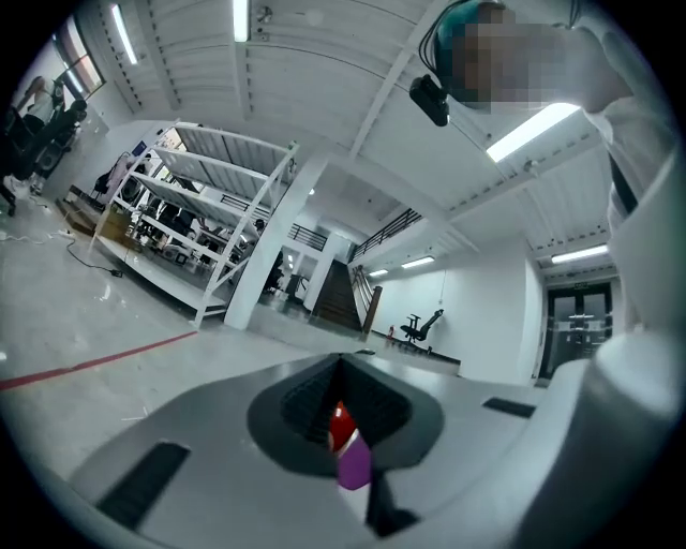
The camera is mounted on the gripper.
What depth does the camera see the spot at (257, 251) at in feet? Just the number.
5.3

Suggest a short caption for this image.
A wide-angle view across a white industrial-style workspace with shelves and stairs.

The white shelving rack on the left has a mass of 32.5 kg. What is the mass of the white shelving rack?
The white shelving rack has a mass of 32.5 kg.

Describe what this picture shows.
A fisheye view of a bright white indoor workspace shows a grey device with a red and purple item at its dark centre, a white shelving rack, a staircase, and a person with a blurred face leaning in at the upper right.

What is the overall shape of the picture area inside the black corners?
It is rounded, like a circular fisheye view.

